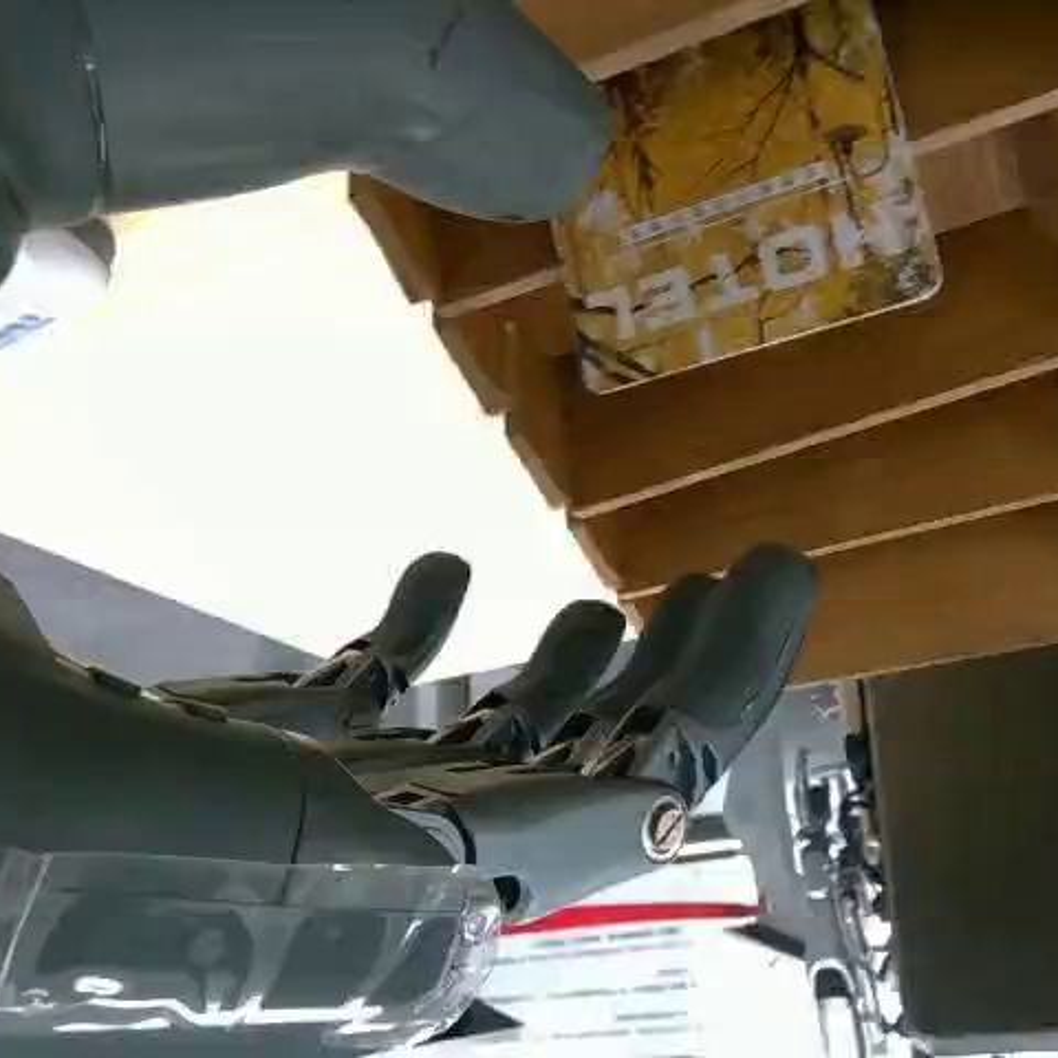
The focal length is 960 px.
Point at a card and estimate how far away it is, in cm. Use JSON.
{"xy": [746, 199], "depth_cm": 14.7}
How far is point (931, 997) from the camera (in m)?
0.177
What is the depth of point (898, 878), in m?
0.195
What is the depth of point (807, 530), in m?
0.199
